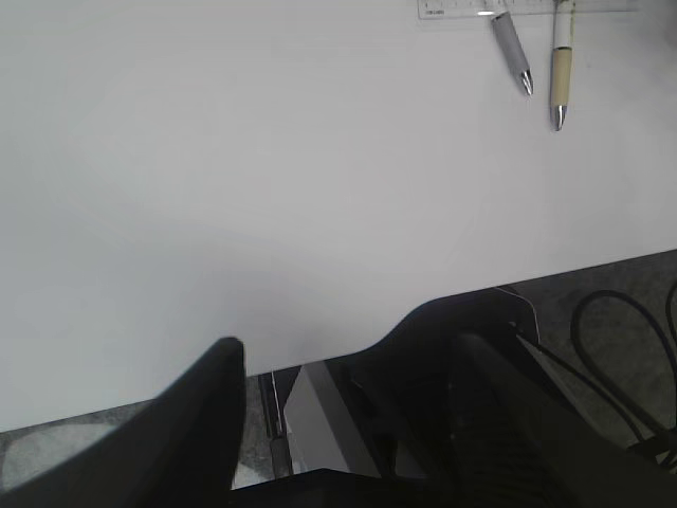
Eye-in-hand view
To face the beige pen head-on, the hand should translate 14.6 centimeters right and 6.3 centimeters up.
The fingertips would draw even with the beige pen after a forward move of 27.3 centimeters.
